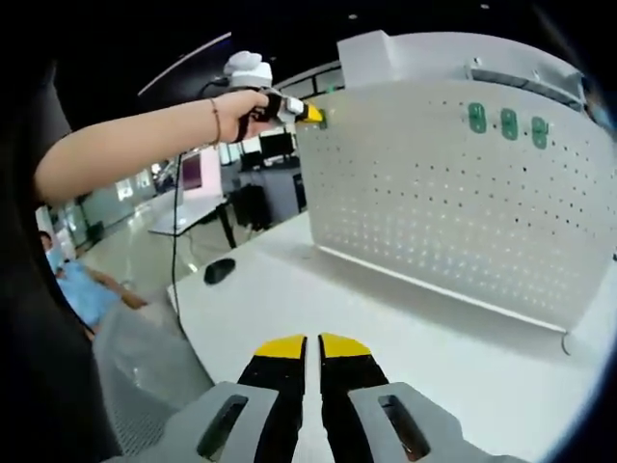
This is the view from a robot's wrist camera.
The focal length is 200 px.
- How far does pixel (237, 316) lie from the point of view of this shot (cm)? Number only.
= 36.6
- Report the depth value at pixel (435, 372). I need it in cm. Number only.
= 20.3
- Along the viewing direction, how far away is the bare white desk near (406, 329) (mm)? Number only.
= 285
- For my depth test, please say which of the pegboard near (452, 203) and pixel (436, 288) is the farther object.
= pixel (436, 288)
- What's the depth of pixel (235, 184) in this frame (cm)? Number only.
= 465.9
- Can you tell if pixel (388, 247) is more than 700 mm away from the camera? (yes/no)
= no
